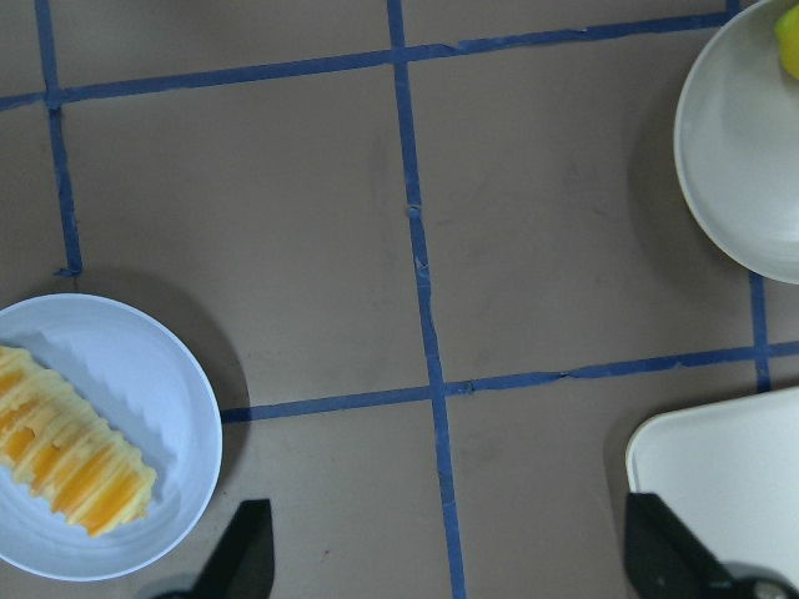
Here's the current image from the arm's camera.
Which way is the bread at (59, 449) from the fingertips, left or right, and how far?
left by 9.3 inches
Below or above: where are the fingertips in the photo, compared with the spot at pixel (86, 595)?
above
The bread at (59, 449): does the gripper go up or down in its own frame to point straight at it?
down
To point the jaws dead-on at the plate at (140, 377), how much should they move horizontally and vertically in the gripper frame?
left by 7.9 inches, down by 1.0 inches
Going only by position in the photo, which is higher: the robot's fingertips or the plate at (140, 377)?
the plate at (140, 377)
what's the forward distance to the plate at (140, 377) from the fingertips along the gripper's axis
10.0 inches
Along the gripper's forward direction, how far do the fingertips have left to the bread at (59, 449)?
8.2 inches
